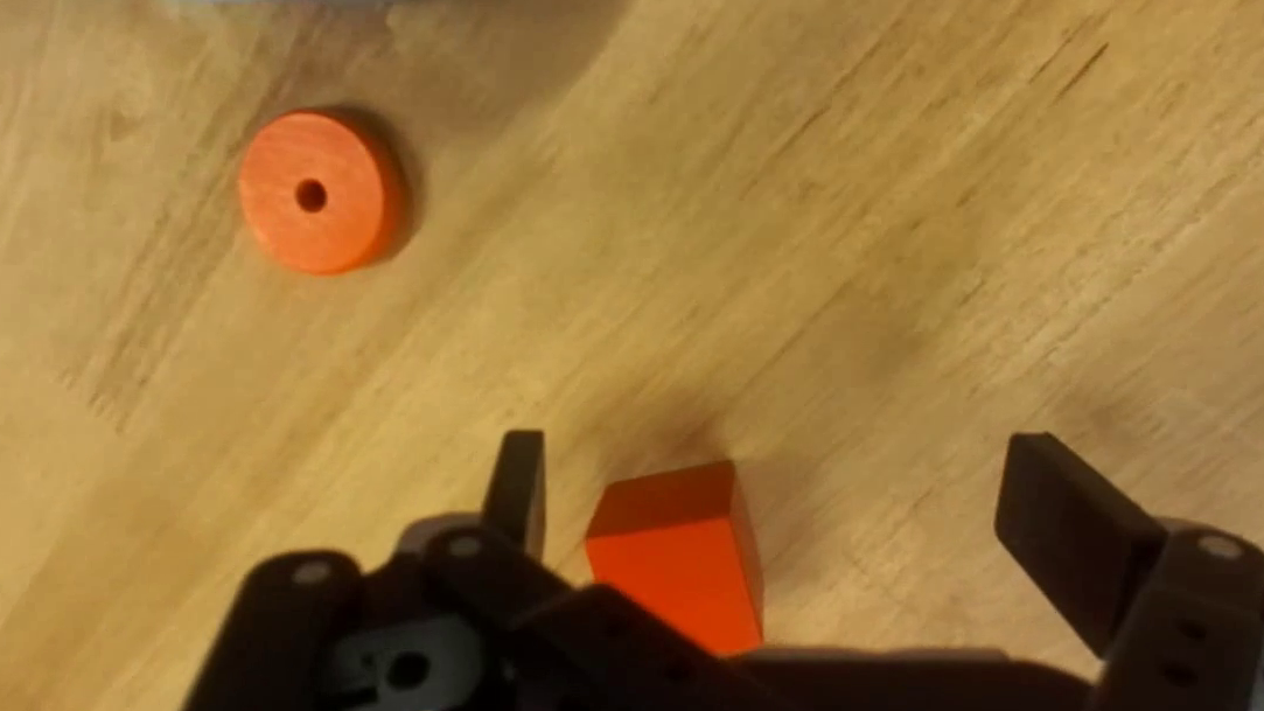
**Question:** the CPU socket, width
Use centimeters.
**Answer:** CPU socket not visible.

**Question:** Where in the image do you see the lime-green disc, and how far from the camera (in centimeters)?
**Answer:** Not in frame.

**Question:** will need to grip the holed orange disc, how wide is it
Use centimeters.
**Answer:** 3.7 centimeters.

